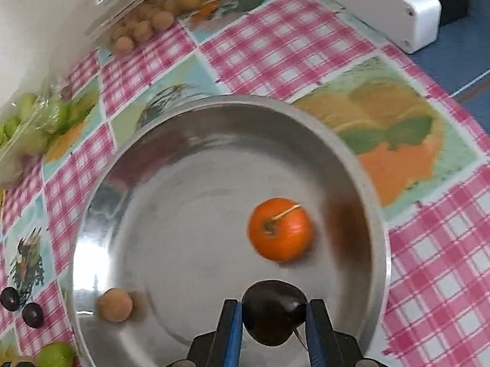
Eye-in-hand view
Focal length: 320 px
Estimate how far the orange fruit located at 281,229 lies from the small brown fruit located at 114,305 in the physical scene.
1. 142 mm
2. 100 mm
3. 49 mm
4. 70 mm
1. 142 mm
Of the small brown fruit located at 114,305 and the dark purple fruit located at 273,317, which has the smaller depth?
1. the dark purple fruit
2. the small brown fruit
1. the dark purple fruit
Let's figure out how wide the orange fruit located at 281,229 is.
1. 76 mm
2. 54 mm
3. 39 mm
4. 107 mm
3. 39 mm
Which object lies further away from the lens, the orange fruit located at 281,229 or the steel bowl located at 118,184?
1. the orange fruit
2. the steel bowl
2. the steel bowl
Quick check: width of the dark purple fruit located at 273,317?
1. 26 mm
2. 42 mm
1. 26 mm
